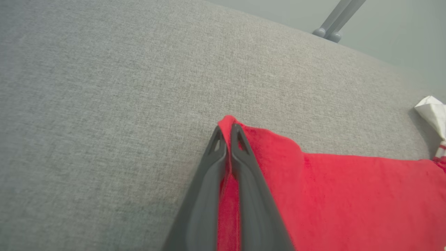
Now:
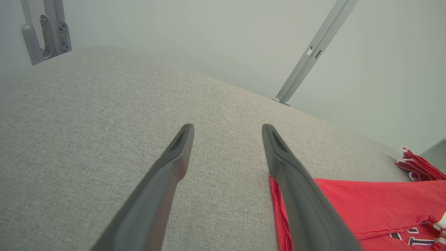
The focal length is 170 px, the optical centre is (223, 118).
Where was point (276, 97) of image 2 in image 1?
[321, 26]
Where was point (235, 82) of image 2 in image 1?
[259, 9]
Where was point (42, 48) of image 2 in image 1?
out of view
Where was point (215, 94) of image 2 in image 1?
[232, 52]
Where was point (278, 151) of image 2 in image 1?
on the gripper
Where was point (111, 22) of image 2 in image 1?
out of view
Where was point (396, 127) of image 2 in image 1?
out of view
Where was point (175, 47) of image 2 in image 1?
out of view
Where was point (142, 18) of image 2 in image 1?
out of view
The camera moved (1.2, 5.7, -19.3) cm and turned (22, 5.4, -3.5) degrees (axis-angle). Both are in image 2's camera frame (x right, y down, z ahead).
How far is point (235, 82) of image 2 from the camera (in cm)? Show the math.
In image 1: (259, 9)
Lens distortion: small
Corrected for the turn = (259, 9) rotated by (-22, -5.4, 3.5) degrees = (242, 88)
Shift in x = 242 − 235 = 7 px, too small to triangulate
Depth by eye ≈ 78.4 cm
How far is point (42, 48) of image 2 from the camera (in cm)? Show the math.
In image 1: out of view, so can't triangulate
Depth by eye ≈ 69.6 cm
